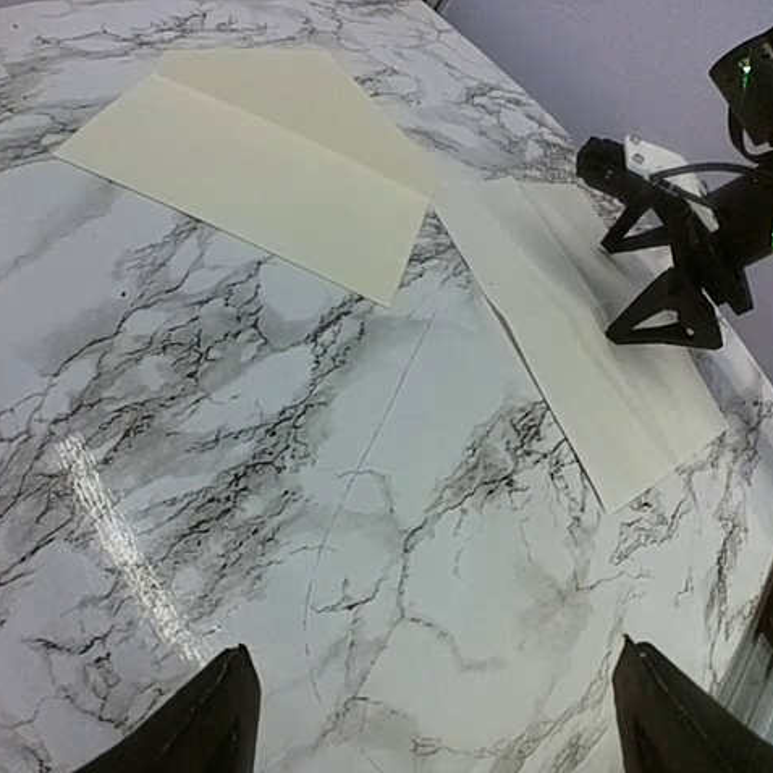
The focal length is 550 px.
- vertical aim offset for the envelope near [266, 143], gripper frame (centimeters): up by 10
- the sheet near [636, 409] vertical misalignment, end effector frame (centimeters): down by 7
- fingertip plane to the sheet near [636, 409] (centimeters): 26
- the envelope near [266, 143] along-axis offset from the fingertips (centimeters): 29
